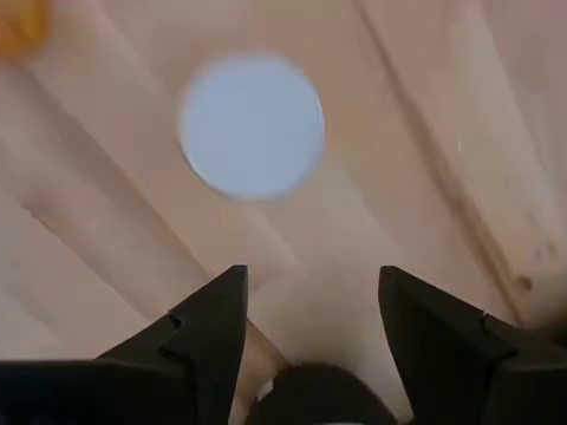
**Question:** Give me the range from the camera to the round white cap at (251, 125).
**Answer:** approx. 11.8 cm

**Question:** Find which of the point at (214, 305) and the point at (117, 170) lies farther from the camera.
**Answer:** the point at (117, 170)

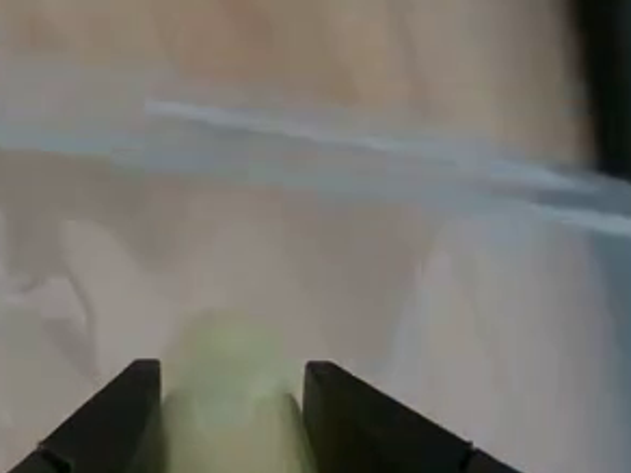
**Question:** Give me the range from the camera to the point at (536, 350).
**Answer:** approx. 22.7 cm

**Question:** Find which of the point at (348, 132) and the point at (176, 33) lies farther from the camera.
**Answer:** the point at (348, 132)

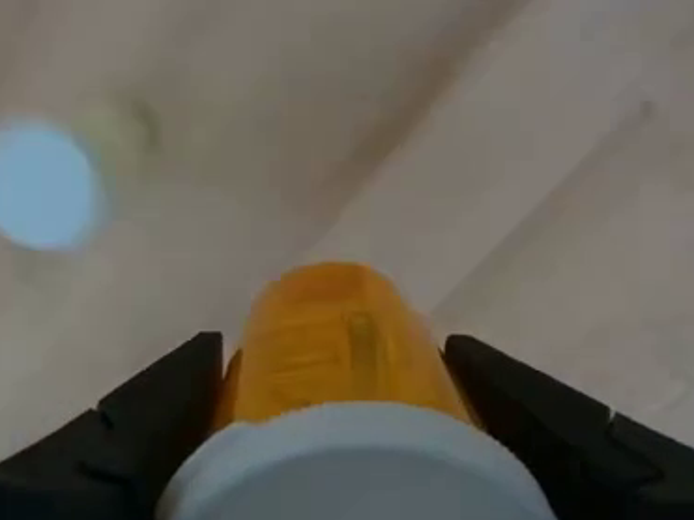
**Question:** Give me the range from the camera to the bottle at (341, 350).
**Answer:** approx. 7.8 cm

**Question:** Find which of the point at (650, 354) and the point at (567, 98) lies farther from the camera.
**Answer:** the point at (650, 354)

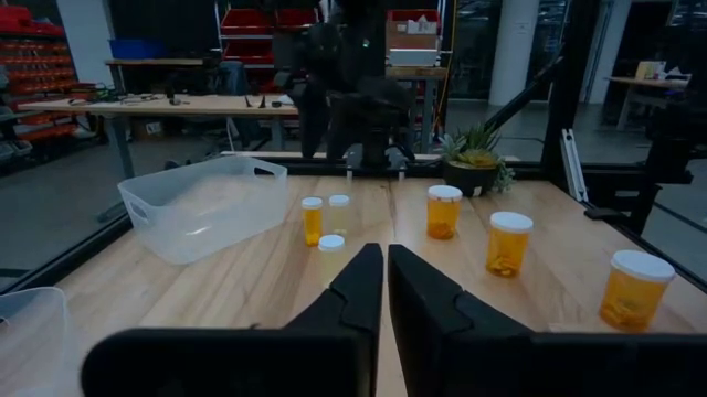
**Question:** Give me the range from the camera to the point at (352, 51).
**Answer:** approx. 37.1 cm

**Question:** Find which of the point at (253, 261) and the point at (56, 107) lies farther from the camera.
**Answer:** the point at (56, 107)

